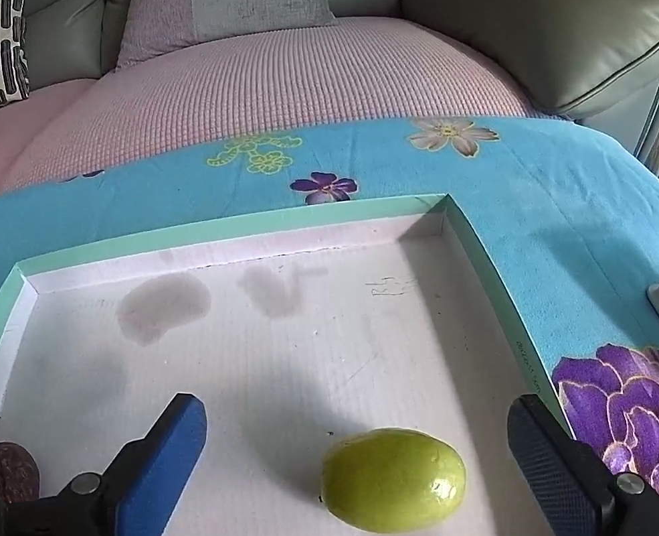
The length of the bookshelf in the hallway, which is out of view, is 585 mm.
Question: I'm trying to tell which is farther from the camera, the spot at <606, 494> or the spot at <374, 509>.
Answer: spot at <374, 509>

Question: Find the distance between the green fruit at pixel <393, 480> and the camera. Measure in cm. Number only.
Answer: 11.6

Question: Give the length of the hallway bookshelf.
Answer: 585 mm

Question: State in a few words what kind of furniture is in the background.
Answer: A grey sofa

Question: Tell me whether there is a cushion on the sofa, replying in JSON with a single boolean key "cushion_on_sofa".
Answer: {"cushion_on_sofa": true}

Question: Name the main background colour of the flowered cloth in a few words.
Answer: Bright blue

